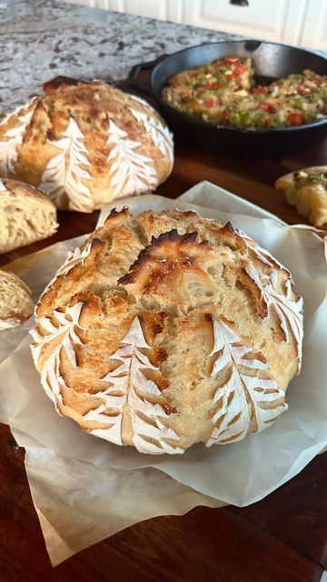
### i need the depth for the skillet handle
In metres, please. No need to be exact. Answer in JSON.
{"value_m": 1.06}

### Estimate how far from the lens the flour dusted crust at pixel (168, 334) is. In metres, please. No need to be exact. Answer in JSON.
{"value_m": 0.63}

### What's the camera depth reading for point (187, 461) (metres)? No need to be exact. Answer in JSON.
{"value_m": 0.65}

